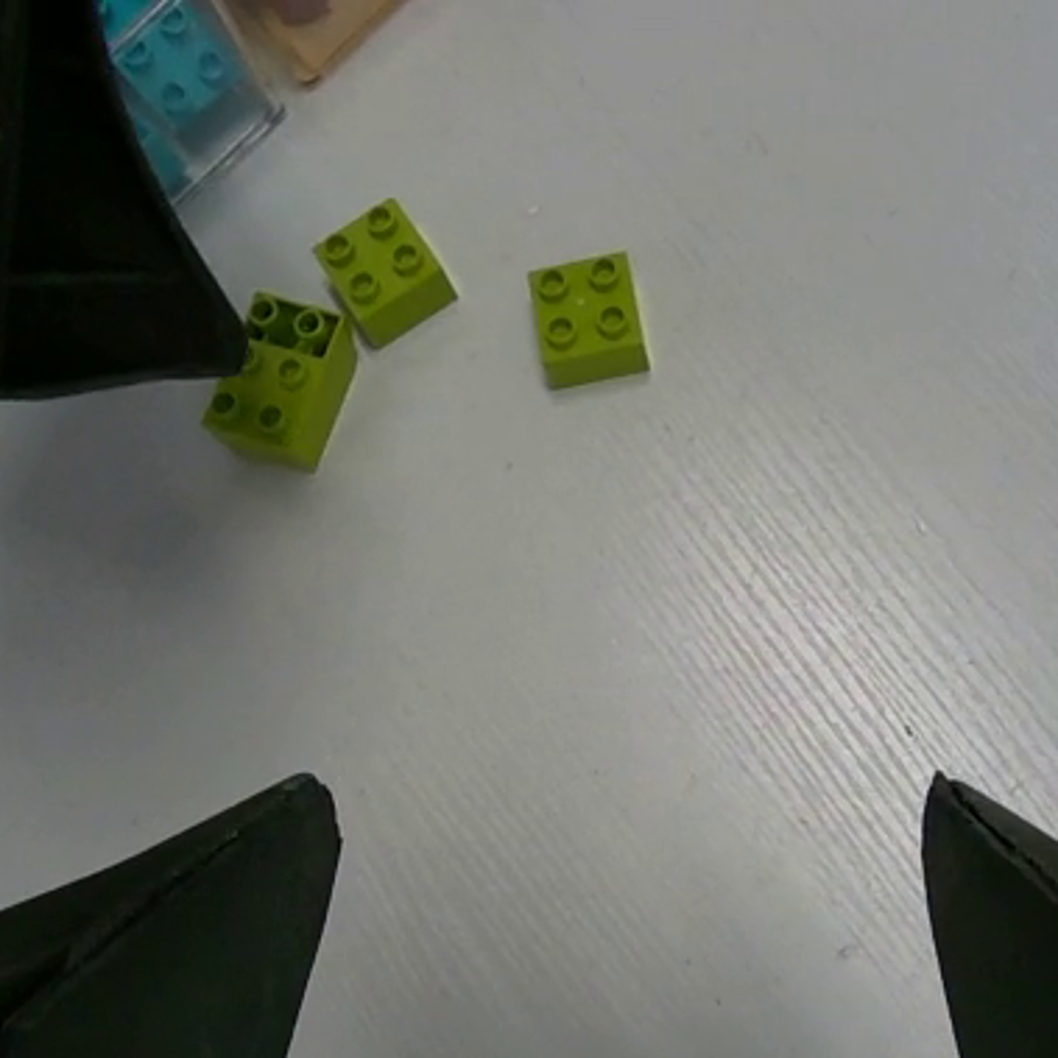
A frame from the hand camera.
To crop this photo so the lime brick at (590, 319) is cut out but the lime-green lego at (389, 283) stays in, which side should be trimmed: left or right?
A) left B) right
B)
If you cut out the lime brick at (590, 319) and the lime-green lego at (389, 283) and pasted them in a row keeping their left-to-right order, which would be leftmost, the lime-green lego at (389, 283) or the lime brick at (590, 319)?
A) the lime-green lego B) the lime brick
A)
